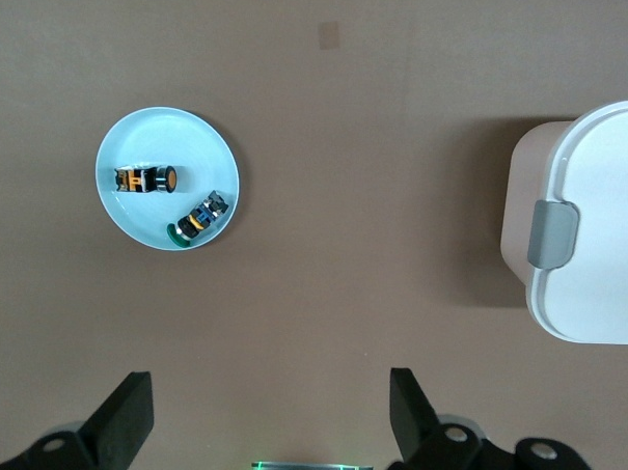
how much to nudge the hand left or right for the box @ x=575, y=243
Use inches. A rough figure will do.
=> right: 10 in
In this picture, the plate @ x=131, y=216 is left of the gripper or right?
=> left
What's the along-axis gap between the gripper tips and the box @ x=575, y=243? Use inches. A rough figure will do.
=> approx. 8 in
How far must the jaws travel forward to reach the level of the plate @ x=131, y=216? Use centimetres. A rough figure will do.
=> approx. 38 cm
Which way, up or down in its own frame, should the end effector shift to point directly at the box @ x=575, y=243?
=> up
